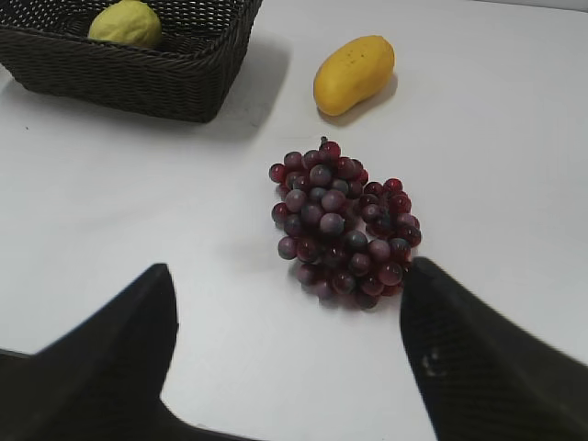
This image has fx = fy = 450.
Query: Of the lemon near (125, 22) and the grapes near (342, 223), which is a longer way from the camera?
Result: The lemon is the farther one.
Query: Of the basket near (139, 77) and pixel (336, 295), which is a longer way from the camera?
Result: The basket near (139, 77) is the farther one.
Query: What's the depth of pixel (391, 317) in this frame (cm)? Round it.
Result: 34 centimeters or so.
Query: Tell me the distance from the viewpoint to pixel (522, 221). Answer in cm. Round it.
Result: Its depth is about 38 centimeters.
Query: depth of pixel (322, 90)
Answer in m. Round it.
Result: I'd say 0.46 meters.
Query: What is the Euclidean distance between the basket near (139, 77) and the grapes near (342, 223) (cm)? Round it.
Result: Looks like 25 centimeters.
